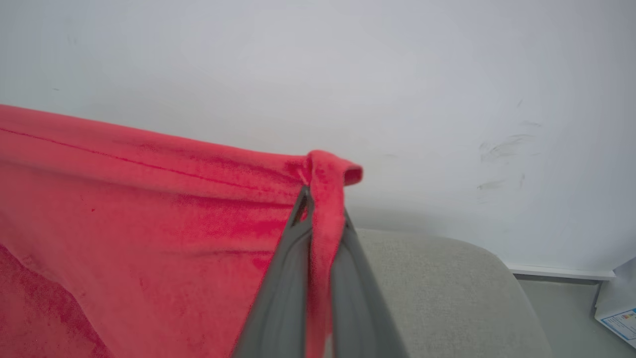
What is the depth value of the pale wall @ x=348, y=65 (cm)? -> About 36.0 cm from the camera.
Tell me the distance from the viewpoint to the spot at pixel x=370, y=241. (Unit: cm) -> About 39.7 cm from the camera.
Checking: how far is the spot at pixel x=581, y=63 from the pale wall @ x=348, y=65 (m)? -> About 0.335 m, straight-line.
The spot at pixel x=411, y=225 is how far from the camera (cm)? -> Close to 57.8 cm.
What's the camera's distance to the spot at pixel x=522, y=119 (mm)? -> Looks like 385 mm.
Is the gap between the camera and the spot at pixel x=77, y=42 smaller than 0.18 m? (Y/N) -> N
